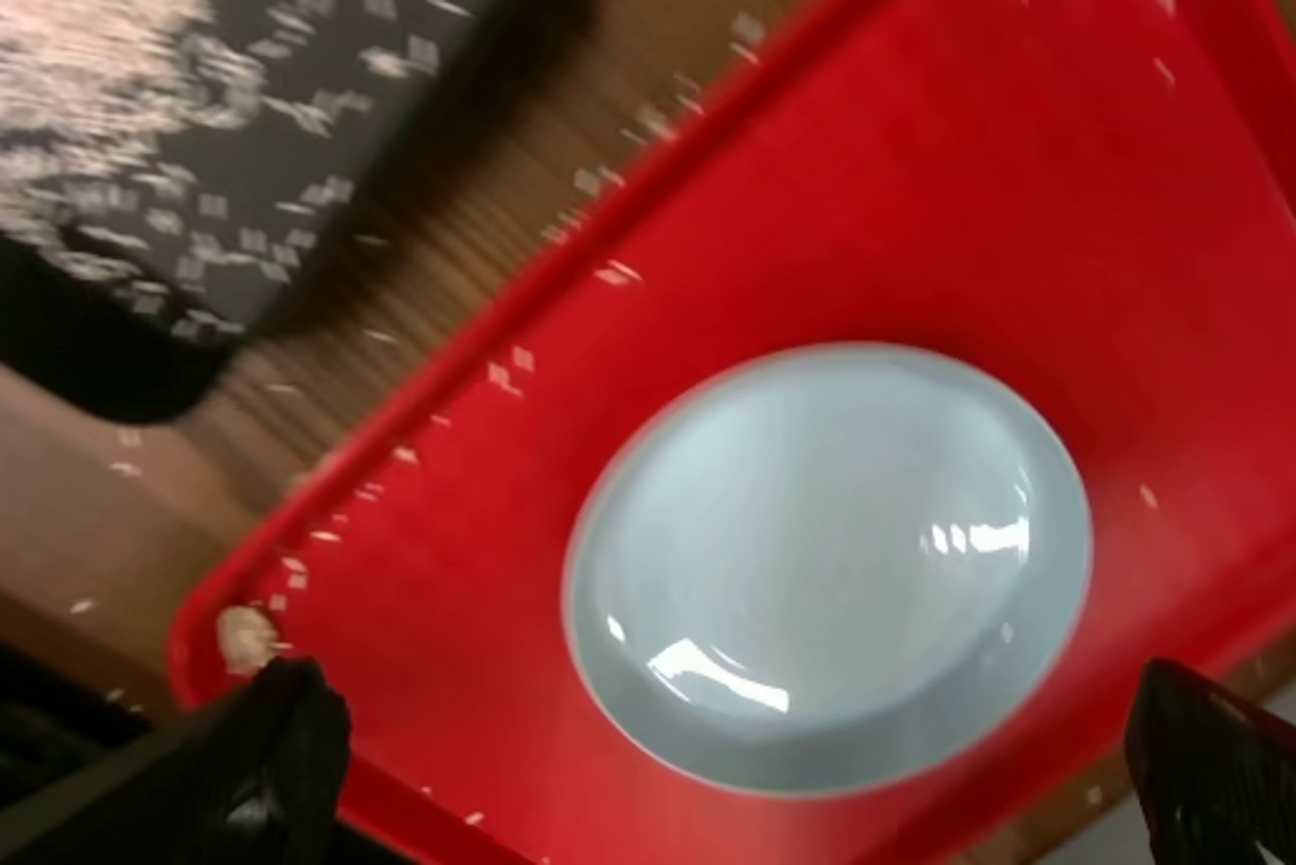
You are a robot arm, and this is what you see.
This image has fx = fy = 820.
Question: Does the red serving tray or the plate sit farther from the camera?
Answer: plate

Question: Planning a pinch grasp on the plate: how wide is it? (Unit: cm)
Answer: 19.1

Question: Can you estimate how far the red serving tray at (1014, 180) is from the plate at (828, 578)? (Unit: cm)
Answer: 15.2

